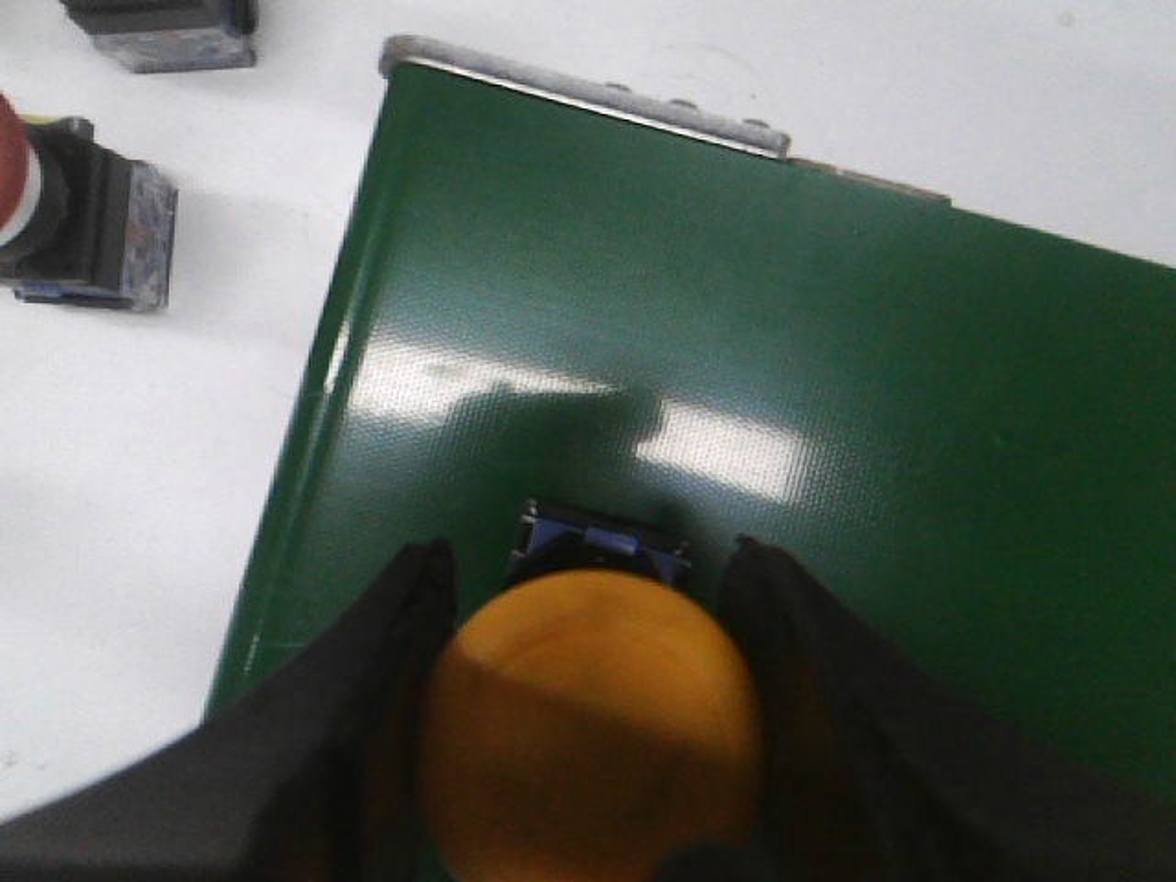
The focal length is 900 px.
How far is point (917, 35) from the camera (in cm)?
24.5
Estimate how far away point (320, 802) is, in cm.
7.0
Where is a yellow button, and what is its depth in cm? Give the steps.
Location: (588, 728)
Edges: (423, 725), (757, 725)
Size in the image = 757 - 423 = 334 px
Actual size: about 3.7 cm
Distance = focal length * actual size / size in the image = 900 * 3.7 / 334 = 10.0 cm
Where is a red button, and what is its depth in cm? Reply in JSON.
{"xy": [65, 193], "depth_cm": 18.9}
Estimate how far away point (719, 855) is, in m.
0.065
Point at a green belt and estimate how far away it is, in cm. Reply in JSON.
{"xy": [825, 368], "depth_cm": 17.0}
